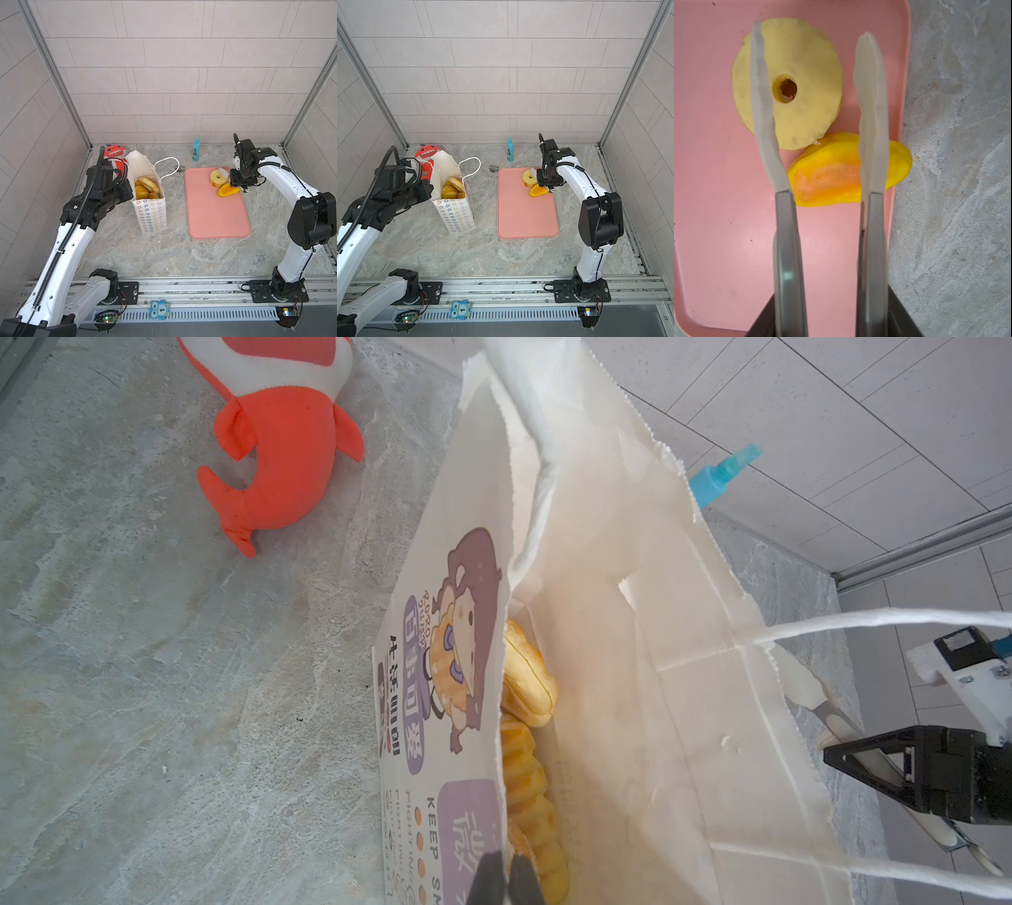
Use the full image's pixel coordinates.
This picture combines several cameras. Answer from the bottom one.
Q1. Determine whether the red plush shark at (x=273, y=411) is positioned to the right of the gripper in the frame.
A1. No.

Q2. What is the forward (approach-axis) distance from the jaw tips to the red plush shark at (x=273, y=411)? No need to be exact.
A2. Approx. 0.28 meters.

